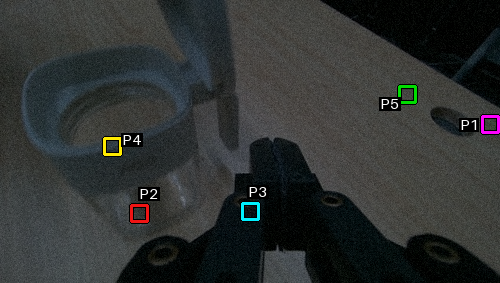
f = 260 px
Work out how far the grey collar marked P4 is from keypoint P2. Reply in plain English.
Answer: About 10.2 centimeters.
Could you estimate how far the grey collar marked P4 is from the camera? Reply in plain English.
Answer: About 10.8 centimeters from the camera.
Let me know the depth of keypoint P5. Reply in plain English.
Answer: It's roughly 32.8 centimeters from the lens.
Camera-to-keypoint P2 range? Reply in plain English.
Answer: Looks like 19.2 centimeters.
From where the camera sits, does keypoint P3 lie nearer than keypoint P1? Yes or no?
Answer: yes
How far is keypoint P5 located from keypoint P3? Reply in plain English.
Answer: It comes to 33.9 centimeters.
